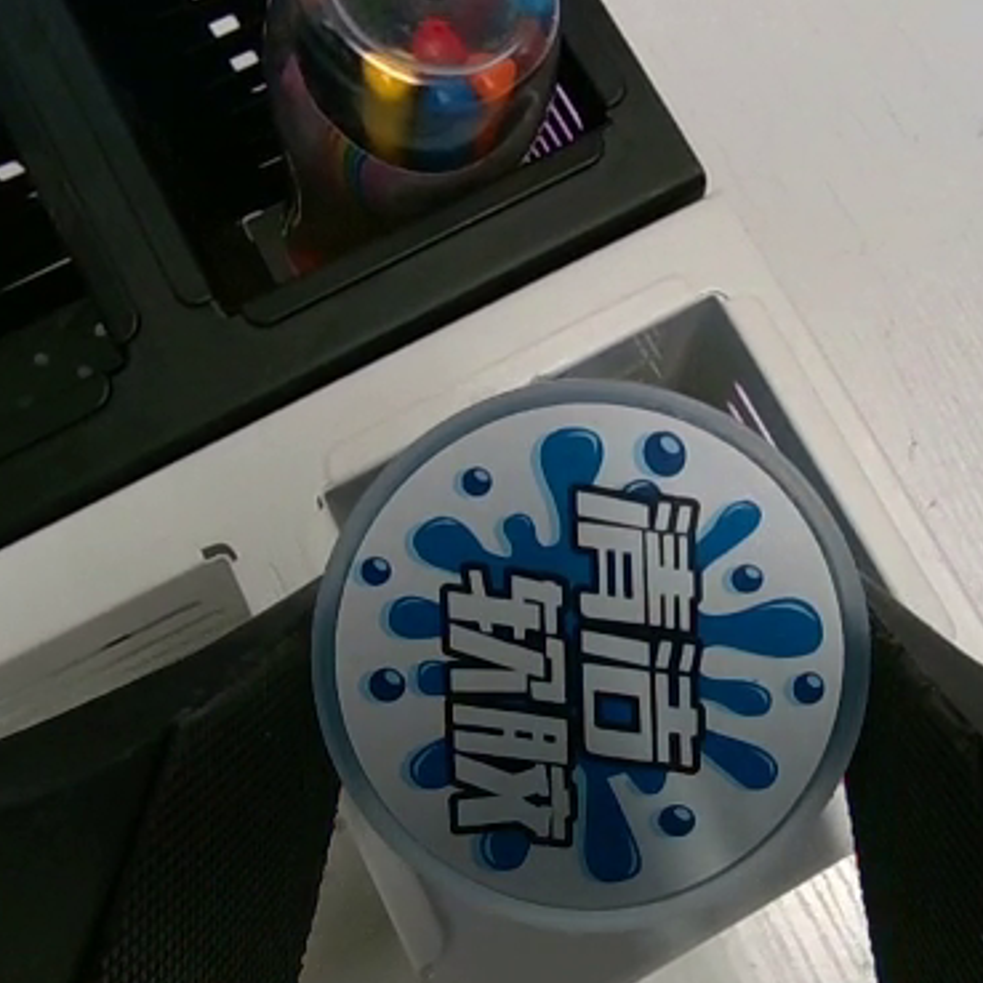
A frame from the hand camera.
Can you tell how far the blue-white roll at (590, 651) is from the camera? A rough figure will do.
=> approx. 0.11 meters
